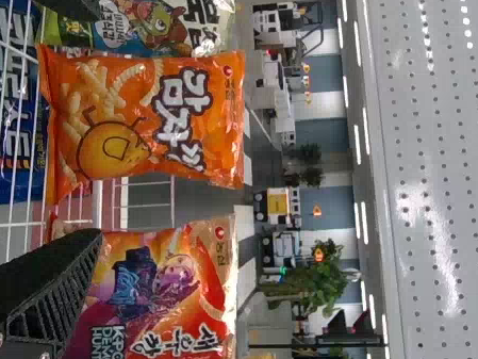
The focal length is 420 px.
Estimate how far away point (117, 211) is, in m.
0.571
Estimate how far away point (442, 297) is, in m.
0.450
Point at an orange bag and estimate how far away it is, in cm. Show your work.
Pixel: (128, 115)
Edge pixels: (49, 124), (243, 124)
Size in the image = 243 - 49 = 194 px
Physical size ≈ 21.3 cm
Distance = focal length × physical size / size in the image = 420 × 21.3 / 194 = 46.1 cm
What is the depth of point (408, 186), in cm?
48.0
